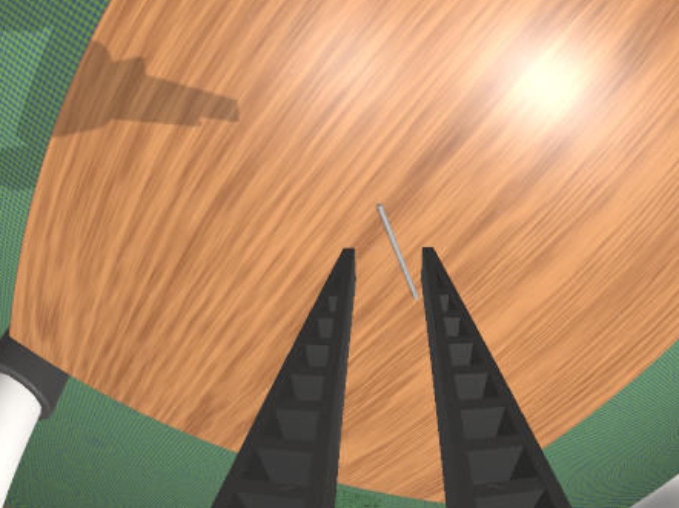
camera-to-spot at pixel (533, 68) distance	198 mm
the spot at pixel (57, 108) to the spot at pixel (533, 68) straight line	1034 mm
the spot at pixel (401, 194) distance to camera	240 mm
camera proximity the spot at pixel (88, 266) vs the spot at pixel (664, 122)	the spot at pixel (664, 122)
the spot at pixel (165, 281) distance from lens	272 mm
the spot at pixel (57, 108) range from camera	809 mm
